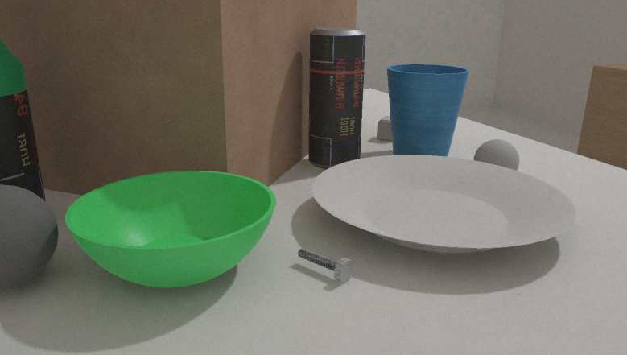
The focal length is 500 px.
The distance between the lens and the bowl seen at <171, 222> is 13.8 inches.
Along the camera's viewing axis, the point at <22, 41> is 15.7 inches out.
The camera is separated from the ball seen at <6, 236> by 10.3 inches.
